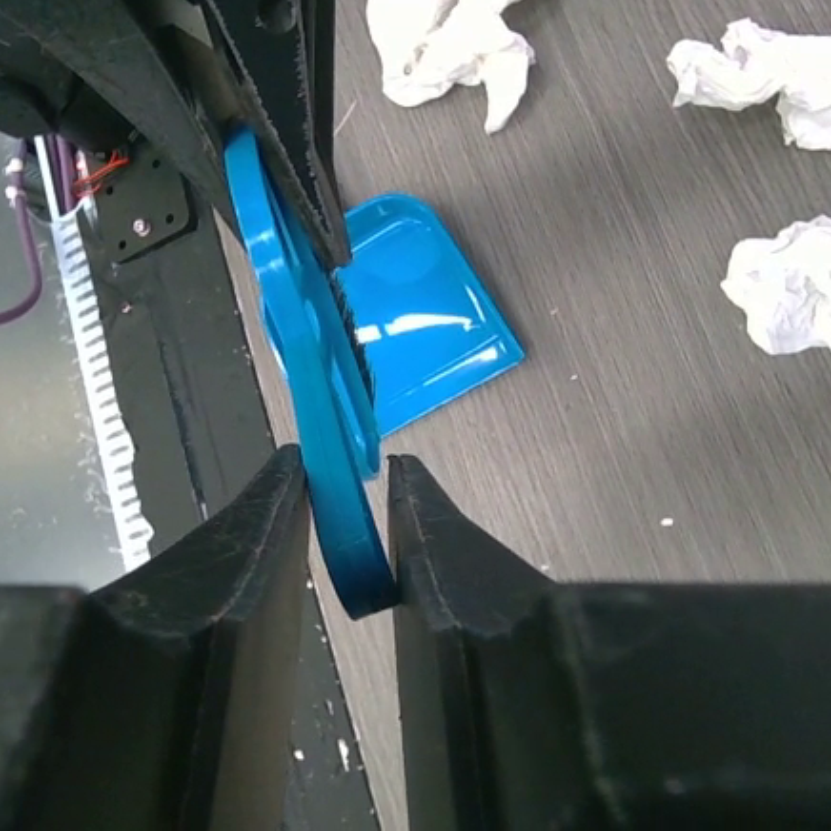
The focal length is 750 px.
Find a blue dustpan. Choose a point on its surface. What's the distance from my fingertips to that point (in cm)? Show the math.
Where the fingertips would meet: pixel (347, 463), depth ≈ 14.9 cm
Blue dustpan: pixel (431, 334), depth ≈ 39.6 cm
Ahead = object depth − fingertip depth = 39.6 − 14.9 = 24.7 cm
Right of the fingertips ≈ 4.0 cm
Down from the fingertips ≈ -3.8 cm
Distance = √(ahead² + right² + down²) = √(24.7² + 4.0² + (-3.8)²) = 25.3 cm
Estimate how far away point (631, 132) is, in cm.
36.6
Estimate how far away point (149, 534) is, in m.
0.465
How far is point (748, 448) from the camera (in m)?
0.334
